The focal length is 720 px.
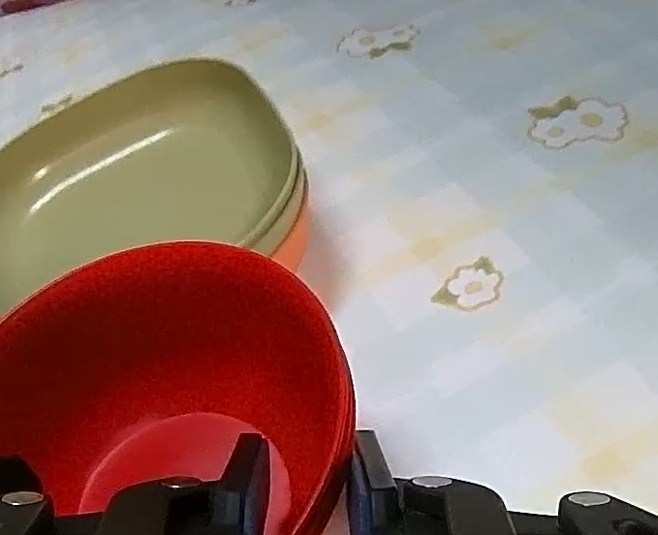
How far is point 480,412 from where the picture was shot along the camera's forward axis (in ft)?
0.73

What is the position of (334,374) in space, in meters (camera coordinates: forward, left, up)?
(0.153, -0.001, -0.023)

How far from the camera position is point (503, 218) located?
10.99 inches

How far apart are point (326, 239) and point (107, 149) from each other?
0.13 metres

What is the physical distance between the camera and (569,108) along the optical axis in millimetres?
318

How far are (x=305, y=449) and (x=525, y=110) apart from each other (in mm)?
215

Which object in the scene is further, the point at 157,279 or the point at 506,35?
the point at 506,35

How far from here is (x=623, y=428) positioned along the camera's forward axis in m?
0.20

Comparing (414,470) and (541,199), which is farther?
(541,199)

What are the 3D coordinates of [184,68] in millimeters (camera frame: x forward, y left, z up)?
(330, 68, 94)

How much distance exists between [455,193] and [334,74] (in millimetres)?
128

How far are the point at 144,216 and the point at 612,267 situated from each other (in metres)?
0.20

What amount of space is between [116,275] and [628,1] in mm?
338

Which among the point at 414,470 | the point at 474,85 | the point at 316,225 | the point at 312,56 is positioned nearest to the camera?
the point at 414,470

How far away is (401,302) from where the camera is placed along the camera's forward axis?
0.863 ft

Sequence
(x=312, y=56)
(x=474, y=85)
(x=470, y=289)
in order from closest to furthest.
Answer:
(x=470, y=289), (x=474, y=85), (x=312, y=56)

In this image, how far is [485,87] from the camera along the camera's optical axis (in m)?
0.34

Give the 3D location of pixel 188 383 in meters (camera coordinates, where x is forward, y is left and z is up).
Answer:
(0.200, 0.040, -0.033)

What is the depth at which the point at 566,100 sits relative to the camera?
321 millimetres

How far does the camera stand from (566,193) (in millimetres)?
280

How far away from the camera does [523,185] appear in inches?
11.37

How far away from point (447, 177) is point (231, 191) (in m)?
0.09
